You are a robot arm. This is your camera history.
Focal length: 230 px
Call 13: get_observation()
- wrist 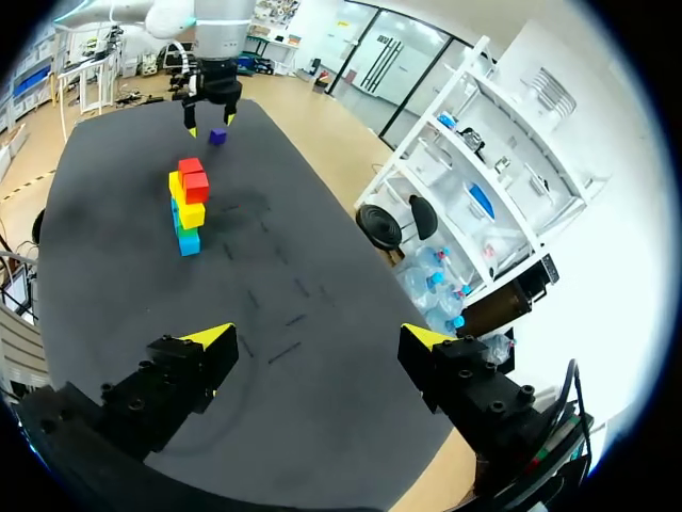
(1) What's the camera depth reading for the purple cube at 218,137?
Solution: 45.5 cm
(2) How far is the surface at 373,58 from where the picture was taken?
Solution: 250.6 cm
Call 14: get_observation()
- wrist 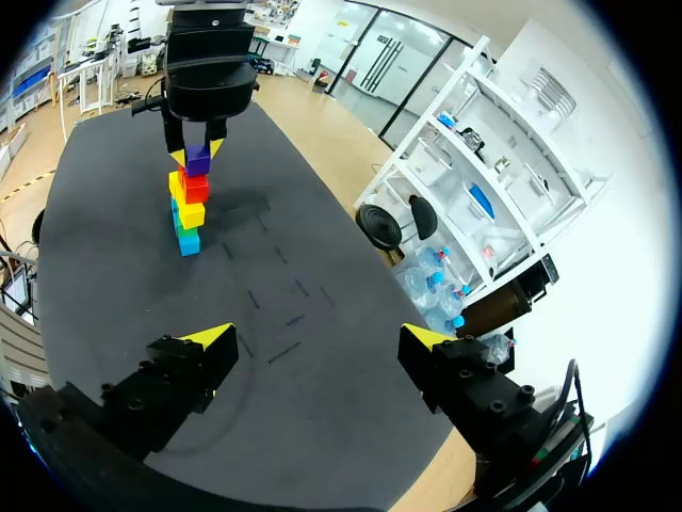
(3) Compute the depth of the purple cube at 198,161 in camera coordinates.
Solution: 23.1 cm
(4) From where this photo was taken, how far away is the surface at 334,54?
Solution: 282.2 cm
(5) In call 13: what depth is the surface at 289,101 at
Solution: 248.5 cm
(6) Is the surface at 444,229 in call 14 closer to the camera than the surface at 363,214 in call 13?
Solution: Nope
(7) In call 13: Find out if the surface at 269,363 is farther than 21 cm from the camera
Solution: Yep
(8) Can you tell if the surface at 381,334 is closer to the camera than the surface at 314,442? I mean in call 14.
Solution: Nope
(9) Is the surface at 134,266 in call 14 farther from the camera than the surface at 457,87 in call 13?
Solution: Nope
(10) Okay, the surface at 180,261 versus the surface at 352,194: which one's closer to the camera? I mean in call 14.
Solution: The surface at 180,261
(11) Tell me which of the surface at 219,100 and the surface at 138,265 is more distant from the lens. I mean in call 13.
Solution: The surface at 219,100
